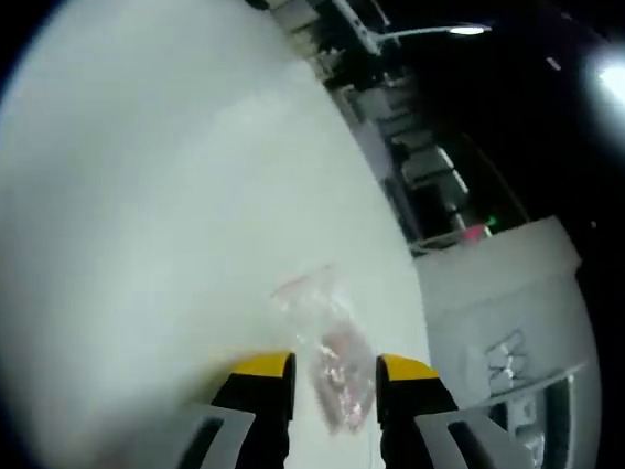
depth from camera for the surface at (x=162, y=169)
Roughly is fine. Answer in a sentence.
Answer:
The range from the camera to the surface at (x=162, y=169) is 9 centimeters.
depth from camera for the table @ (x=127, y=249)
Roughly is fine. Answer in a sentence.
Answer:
The range from the camera to the table @ (x=127, y=249) is 7 centimeters.
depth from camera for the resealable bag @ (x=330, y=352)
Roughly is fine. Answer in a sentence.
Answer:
The range from the camera to the resealable bag @ (x=330, y=352) is 17 centimeters.
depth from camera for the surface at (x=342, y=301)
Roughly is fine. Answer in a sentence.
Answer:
The range from the camera to the surface at (x=342, y=301) is 21 centimeters.
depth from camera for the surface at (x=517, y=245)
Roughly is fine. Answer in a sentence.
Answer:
The range from the camera to the surface at (x=517, y=245) is 202 centimeters.
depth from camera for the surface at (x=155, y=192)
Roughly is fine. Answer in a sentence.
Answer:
The range from the camera to the surface at (x=155, y=192) is 9 centimeters.
